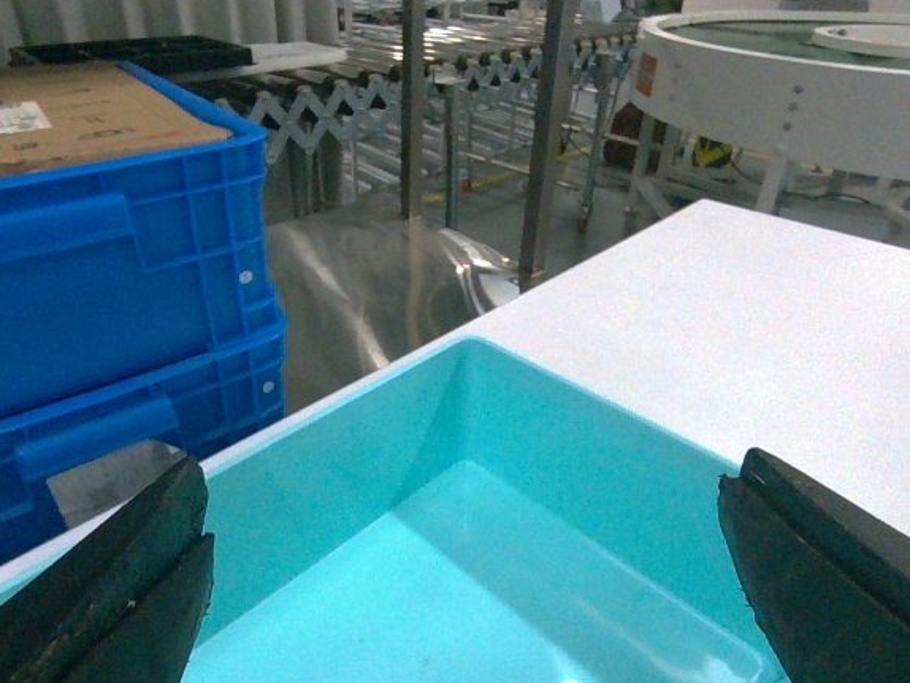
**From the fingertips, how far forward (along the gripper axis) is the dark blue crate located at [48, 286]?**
28.9cm

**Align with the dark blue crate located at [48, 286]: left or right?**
left

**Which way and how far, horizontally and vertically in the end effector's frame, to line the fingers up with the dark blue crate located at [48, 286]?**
left by 24.1cm, down by 11.7cm

